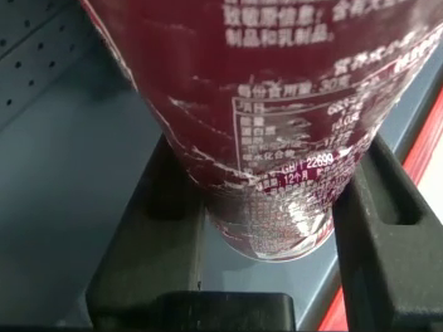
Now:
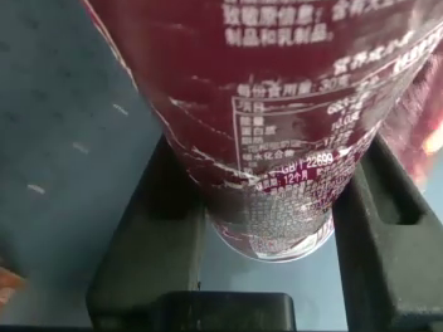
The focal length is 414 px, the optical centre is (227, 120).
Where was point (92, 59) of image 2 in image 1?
[14, 12]
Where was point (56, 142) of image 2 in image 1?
out of view
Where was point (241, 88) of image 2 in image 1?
on the gripper
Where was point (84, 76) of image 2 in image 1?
[7, 29]
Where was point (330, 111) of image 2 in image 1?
on the gripper
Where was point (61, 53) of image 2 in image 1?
out of view
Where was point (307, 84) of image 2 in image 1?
on the gripper
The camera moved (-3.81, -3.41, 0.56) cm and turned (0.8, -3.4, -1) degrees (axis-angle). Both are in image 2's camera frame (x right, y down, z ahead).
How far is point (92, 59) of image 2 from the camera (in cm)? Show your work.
In image 1: (14, 12)
Lens distortion: small
Without the rotation = (14, 12) rotated by (-0.8, 3.4, 1) degrees = (47, 18)
Disparity in x = 47 - 92 = -45 px
Pixels from centre = 47 - 227 = -180 px
Depth = (focal length * move right - pixels from centre * move ahead) / disparity = (414 * (-3.81) - (-180) * 0.56) / (-45) = (-1577.34 - (-100.8)) / (-45) = -1476.54 / (-45) = 32.8 cm
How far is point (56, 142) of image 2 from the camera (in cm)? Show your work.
In image 1: out of view, so can't triangulate
Depth ~ 32.2 cm
